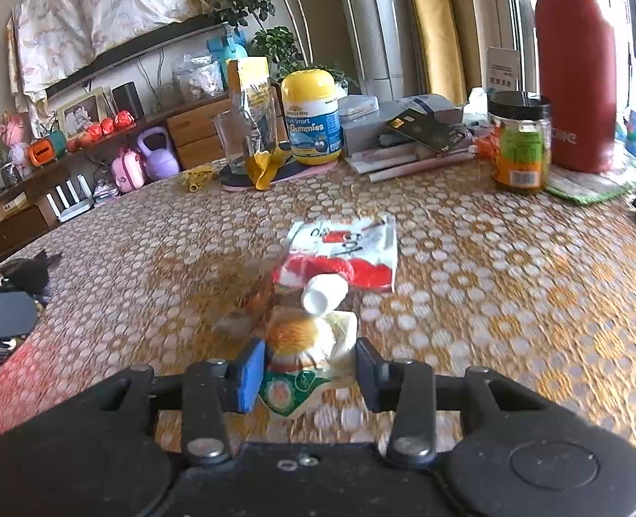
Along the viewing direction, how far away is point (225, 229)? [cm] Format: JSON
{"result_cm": 31}
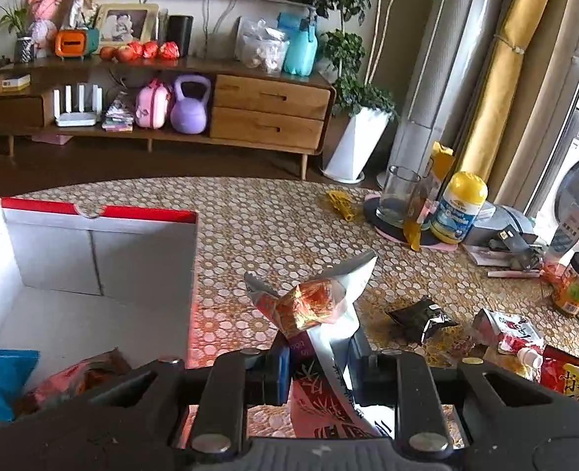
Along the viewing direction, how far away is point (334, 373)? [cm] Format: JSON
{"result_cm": 10}
